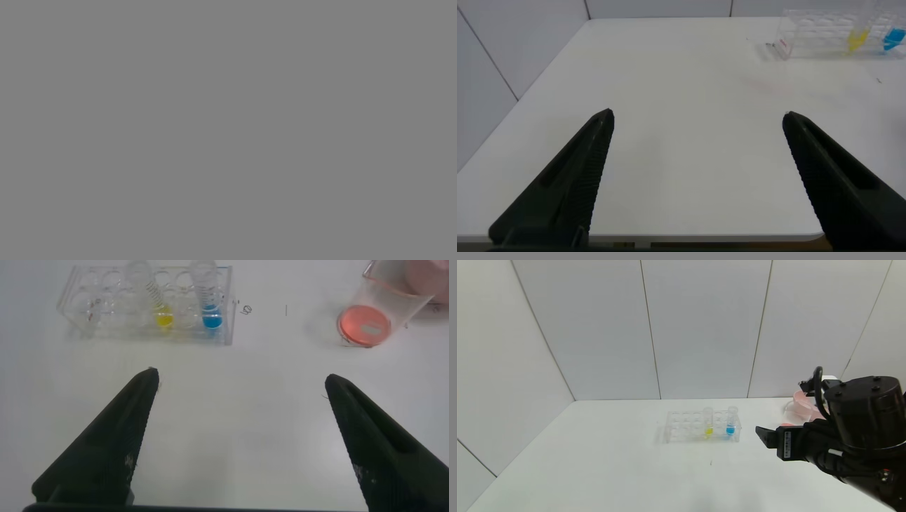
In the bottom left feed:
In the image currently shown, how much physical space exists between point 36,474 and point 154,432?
17.0 centimetres

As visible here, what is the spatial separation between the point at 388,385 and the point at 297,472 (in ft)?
0.567

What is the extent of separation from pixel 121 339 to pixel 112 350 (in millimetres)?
23

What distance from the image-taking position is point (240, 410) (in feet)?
1.021

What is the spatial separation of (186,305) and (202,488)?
0.249m

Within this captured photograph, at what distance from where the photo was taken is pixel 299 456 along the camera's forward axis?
28.5 centimetres

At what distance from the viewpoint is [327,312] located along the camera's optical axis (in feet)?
1.161

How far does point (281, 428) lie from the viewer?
0.298m

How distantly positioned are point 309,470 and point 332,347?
0.586ft

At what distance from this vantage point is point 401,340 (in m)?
0.327

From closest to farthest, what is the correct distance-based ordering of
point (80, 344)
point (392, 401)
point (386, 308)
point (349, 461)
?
point (349, 461) → point (392, 401) → point (386, 308) → point (80, 344)

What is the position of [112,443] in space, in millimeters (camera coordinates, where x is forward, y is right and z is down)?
(77, -38, 19)

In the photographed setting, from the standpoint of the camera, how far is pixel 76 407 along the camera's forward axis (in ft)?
1.098

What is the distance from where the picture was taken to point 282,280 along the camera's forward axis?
1.256 ft

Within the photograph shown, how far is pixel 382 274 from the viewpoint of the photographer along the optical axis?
0.370m

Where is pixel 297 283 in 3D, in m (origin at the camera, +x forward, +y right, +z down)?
(0.379, 0.125, -0.177)

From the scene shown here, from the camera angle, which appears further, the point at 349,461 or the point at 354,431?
the point at 349,461

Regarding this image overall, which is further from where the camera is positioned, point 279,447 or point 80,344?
point 80,344

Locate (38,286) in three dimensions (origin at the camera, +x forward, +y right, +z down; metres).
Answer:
(0.424, -0.346, -0.193)

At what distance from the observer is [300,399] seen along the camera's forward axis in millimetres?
309

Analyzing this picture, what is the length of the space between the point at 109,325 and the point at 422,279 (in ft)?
1.530

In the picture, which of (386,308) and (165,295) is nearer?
(165,295)

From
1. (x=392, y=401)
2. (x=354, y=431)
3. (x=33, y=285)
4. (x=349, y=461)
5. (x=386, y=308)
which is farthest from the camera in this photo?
(x=33, y=285)
